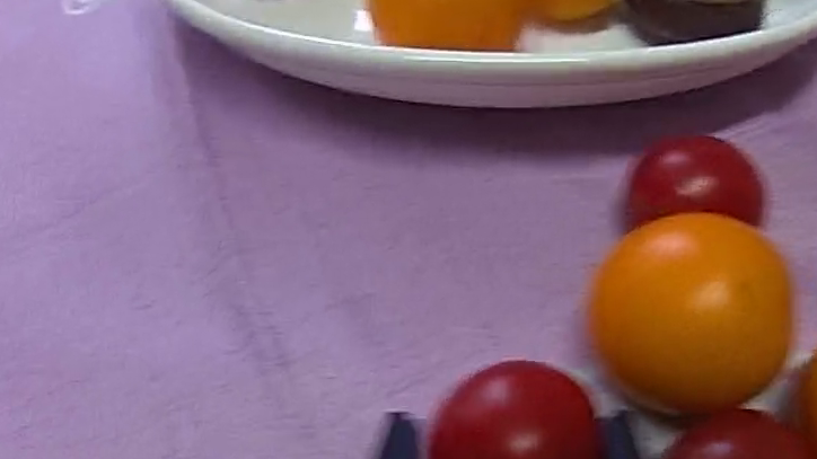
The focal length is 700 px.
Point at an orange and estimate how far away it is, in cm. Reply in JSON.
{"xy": [688, 308], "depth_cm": 11.2}
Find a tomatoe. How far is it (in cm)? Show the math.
Location: (683, 176)
Edges: (629, 183), (761, 179)
Size in the image = √((761 − 629)² + (183 − 179)²) = 132 px
True size ≈ 2.9 cm
Depth = focal length × true size / size in the image = 700 × 2.9 / 132 = 15.4 cm
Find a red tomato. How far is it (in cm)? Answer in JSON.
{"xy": [514, 440], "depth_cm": 10.4}
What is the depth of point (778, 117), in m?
0.19
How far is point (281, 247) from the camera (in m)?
0.15
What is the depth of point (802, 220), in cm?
16.4
